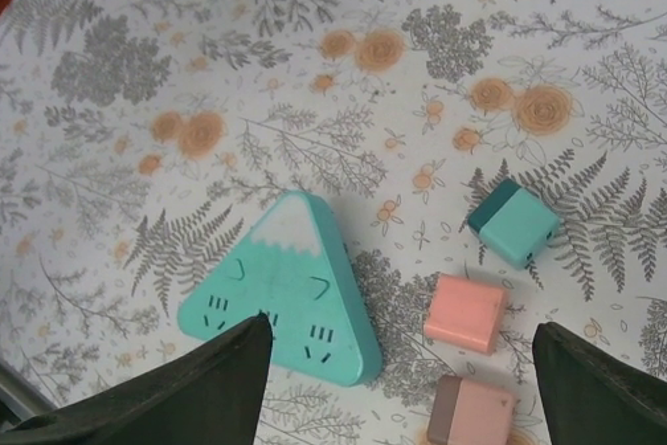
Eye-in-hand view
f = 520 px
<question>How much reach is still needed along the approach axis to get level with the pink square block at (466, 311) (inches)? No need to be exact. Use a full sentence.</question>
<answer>Along the tool axis, the pink square block at (466, 311) sits beyond the tool tip by 4 in.</answer>
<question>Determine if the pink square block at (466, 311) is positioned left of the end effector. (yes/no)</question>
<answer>no</answer>
